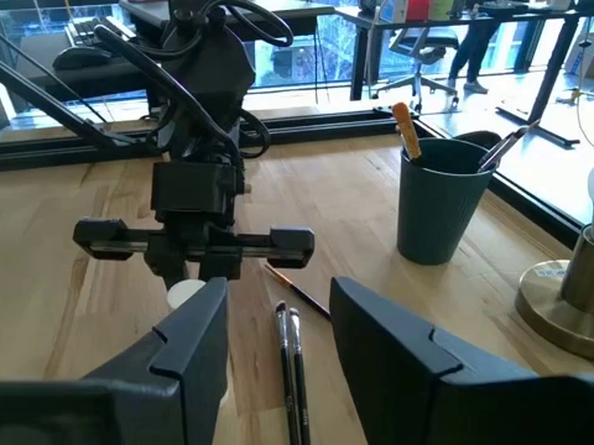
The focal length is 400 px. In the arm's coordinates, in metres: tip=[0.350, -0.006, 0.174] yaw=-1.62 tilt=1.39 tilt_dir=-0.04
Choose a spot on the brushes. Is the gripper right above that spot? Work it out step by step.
Brushes: at (286, 352)
Where the gripper would land: below the picture
Error right in the picture ≈ 0.008 m
Error up in the picture ≈ 0.132 m
Picture right, in the arm's axes = (cos(yaw), sin(yaw)) = (cos(-1.62), sin(-1.62)) = (-0.049, -0.999)
Picture up, in the arm's axes = (-sin(yaw), cos(yaw)) = (0.999, -0.049)
Move = error right · picture right + error up · picture up = 0.008 · (-0.049, -0.999) + 0.132 · (0.999, -0.049) = (0.131, -0.014) m
Target = tip + move = (0.350, -0.006) + (0.131, -0.014) = (0.481, -0.020) m
Length of the move = √(0.131² + (-0.014)²) = 0.132 m
Lined up (within 0.02 m)? 0.132 ≥ 0.02, so no
